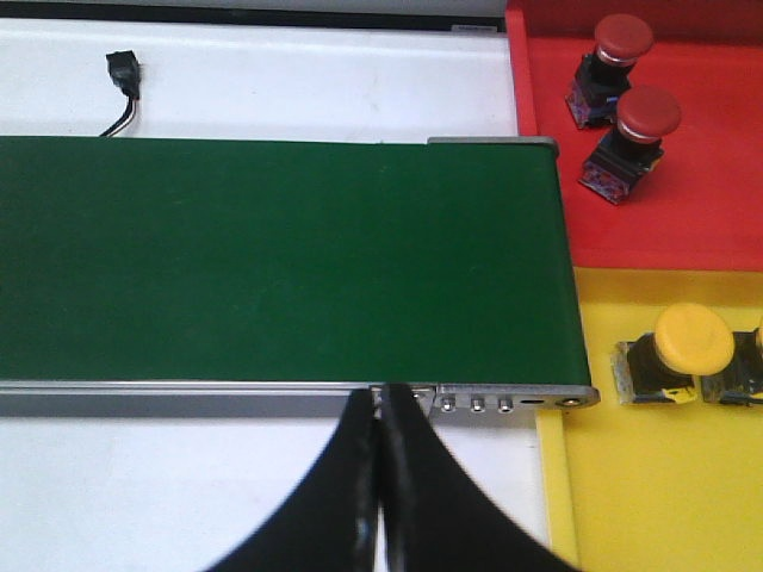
Query: Edge to edge, how wide is the yellow push button located at (693, 336)? No need to be exact.
Result: roughly 0.04 m
Query: Okay, the red tray located at (693, 217) versus the glossy green conveyor belt located at (260, 261): which one's closer to the camera?
Result: the glossy green conveyor belt
Query: What distance is the yellow push button located at (693, 336) from the camera at? No need to be exact.
Result: roughly 0.30 m
Query: How far is the yellow plastic tray located at (663, 487) from me, looking through this camera? No need to be exact.
Result: roughly 0.33 m
